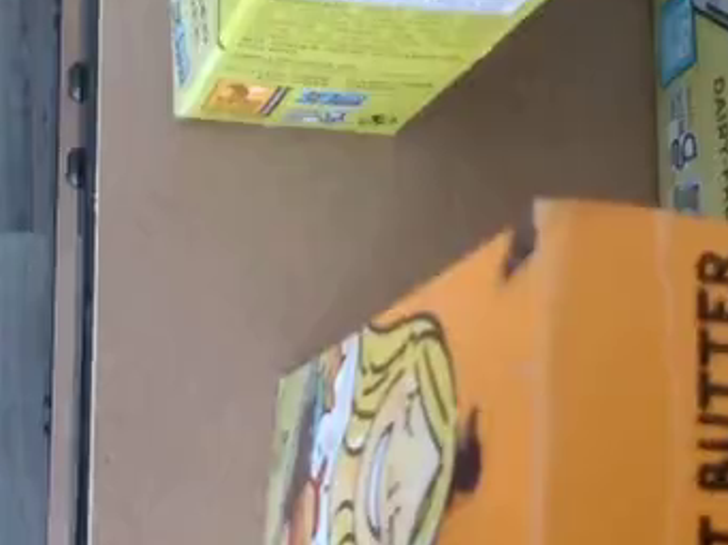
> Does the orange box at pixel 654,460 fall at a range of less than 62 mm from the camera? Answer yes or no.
No.
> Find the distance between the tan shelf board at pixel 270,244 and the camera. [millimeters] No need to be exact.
269 mm.
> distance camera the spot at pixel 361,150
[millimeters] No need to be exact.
278 mm.
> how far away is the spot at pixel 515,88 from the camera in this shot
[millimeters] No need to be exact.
289 mm.
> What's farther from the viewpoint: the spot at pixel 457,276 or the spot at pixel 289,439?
The spot at pixel 289,439.
